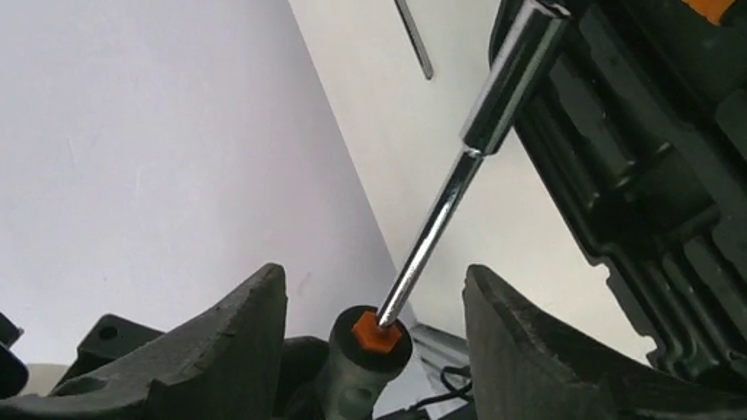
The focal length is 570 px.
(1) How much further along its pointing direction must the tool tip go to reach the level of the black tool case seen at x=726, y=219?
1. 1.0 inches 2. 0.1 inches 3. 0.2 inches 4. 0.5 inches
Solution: 1. 1.0 inches
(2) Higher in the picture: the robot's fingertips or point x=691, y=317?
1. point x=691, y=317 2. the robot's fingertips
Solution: 2. the robot's fingertips
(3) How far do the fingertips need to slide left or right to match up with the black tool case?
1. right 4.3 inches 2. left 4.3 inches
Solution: 1. right 4.3 inches
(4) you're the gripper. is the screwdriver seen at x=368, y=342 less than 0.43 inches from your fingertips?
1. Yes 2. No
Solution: 2. No
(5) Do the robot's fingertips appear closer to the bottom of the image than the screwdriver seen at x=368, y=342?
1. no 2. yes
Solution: 1. no
